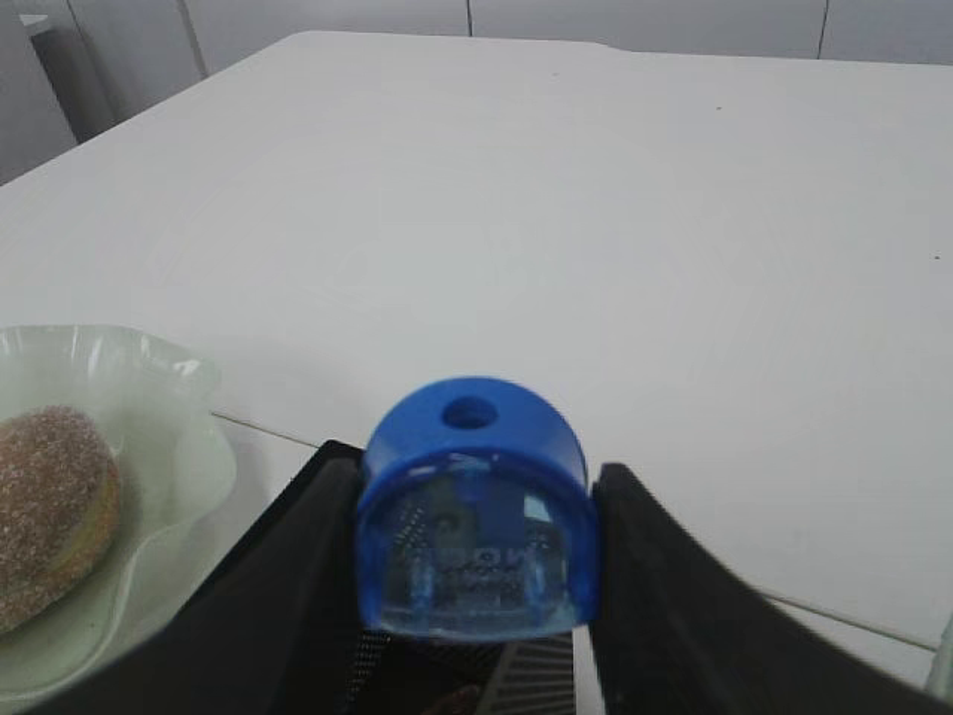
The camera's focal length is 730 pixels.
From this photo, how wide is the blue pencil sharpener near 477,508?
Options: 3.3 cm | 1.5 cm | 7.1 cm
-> 3.3 cm
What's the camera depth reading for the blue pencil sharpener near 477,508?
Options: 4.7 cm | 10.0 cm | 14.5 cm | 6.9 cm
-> 10.0 cm
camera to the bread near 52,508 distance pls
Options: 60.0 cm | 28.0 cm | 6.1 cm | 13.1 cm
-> 28.0 cm
